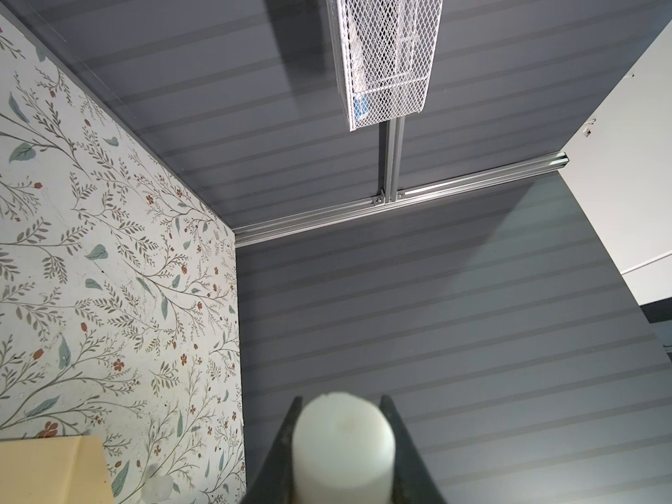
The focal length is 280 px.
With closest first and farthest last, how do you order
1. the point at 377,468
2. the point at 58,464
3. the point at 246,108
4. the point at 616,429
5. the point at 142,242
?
the point at 377,468, the point at 58,464, the point at 142,242, the point at 246,108, the point at 616,429

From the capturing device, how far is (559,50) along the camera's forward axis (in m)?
0.494

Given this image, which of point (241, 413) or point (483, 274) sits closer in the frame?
point (241, 413)

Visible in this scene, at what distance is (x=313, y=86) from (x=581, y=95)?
576 mm

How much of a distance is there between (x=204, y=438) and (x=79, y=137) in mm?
466

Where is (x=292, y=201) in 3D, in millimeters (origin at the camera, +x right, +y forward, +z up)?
(-114, 755, 124)

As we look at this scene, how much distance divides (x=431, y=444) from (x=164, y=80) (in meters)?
0.793

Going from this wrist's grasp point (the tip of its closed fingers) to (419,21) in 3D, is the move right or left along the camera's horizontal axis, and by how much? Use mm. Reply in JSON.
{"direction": "right", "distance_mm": 88}

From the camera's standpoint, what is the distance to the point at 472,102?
1.843 ft

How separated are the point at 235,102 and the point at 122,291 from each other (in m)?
0.324

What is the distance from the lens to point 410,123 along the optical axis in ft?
1.907

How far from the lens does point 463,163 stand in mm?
737

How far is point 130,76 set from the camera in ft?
1.381

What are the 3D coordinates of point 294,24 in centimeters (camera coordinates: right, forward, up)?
(-5.8, 39.6, 29.6)

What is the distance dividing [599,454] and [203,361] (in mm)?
788

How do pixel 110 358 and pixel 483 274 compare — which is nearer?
pixel 110 358

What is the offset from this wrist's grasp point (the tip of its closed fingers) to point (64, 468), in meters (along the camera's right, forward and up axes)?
(-0.262, 0.182, -0.144)

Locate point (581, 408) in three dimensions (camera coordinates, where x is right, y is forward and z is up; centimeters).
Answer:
(51.0, 57.8, -30.3)

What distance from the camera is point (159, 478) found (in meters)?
0.382

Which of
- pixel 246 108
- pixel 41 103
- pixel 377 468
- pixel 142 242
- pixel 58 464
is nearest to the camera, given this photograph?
pixel 377 468

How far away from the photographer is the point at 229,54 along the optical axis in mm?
416

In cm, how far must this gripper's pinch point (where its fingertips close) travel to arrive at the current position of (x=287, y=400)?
64.8

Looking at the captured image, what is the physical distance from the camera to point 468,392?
0.618 m

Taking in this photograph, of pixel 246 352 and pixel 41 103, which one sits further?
pixel 246 352

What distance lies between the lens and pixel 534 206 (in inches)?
29.50

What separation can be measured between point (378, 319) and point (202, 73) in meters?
0.581

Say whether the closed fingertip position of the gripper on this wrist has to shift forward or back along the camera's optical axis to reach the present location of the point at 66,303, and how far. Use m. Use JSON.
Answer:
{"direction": "forward", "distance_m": 0.218}
